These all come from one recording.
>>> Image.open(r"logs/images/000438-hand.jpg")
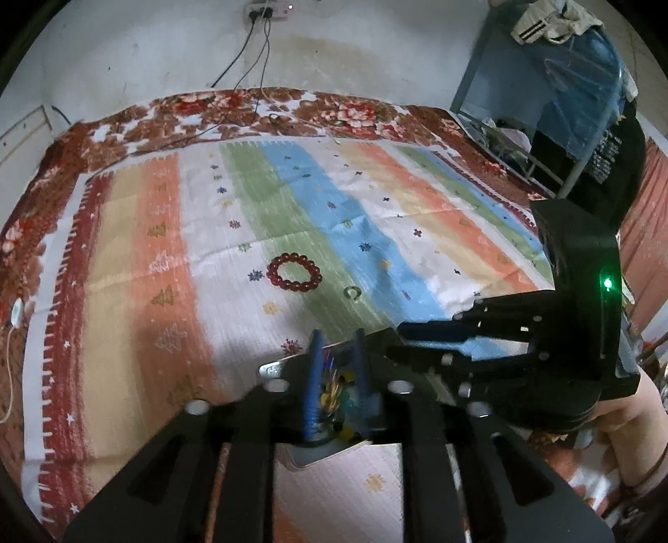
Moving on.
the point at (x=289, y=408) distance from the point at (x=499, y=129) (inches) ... 76.0
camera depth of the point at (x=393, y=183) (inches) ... 24.7
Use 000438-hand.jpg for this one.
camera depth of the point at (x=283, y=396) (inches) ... 2.9
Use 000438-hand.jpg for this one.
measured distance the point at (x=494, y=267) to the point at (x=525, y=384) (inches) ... 18.6
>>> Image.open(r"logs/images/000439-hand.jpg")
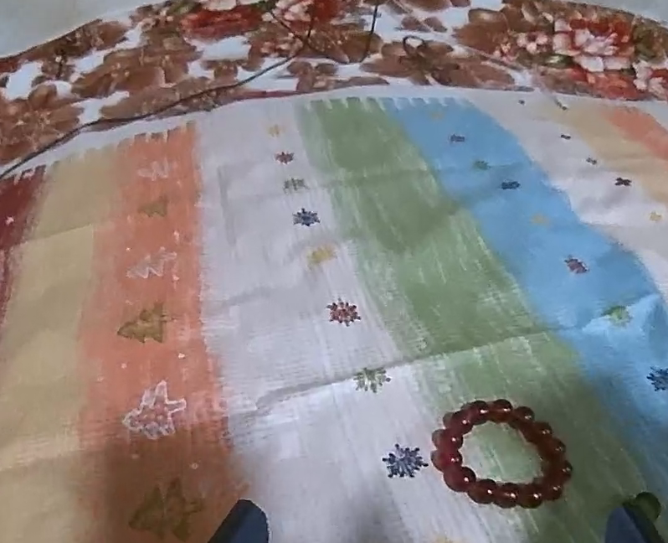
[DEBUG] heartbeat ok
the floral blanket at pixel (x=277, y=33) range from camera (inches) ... 31.6
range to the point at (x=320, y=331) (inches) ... 13.1
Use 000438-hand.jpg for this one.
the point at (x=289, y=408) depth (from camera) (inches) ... 2.8
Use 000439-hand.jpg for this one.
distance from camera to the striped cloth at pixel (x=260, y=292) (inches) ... 14.2
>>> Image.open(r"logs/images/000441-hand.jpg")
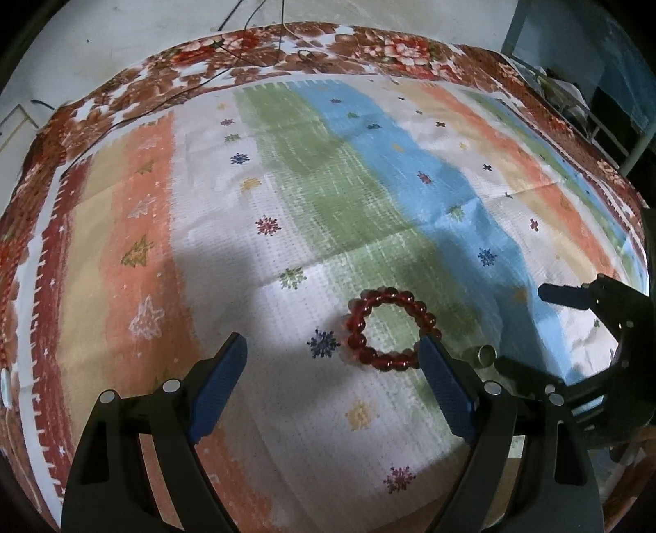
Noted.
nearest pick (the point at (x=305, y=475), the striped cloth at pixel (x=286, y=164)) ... point at (x=305, y=475)
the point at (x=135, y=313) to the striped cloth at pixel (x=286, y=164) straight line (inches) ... 8.8
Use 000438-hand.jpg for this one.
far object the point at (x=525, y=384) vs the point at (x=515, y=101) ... point at (x=515, y=101)
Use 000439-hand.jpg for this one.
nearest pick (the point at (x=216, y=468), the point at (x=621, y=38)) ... point at (x=216, y=468)
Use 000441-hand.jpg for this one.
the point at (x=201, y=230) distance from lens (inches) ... 8.4
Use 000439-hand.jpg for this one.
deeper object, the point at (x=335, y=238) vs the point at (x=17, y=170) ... point at (x=17, y=170)
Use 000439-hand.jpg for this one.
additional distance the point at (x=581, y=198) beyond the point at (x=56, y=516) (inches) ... 9.2
